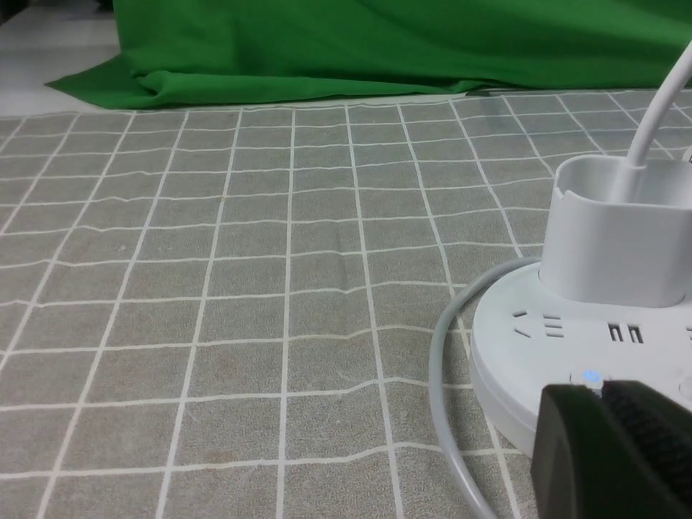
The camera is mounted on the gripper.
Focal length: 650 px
1. Which is more close to camera, pixel (434, 120) or pixel (500, 342)?
Going with pixel (500, 342).
2. How far into the scene is pixel (76, 114), counting from the camera, in cm?
The depth is 59.8 centimeters.
3. Find the real distance, not the image one, between the desk lamp @ (625, 347) and pixel (394, 53). [cm]
Straight line: 40.5 centimeters.
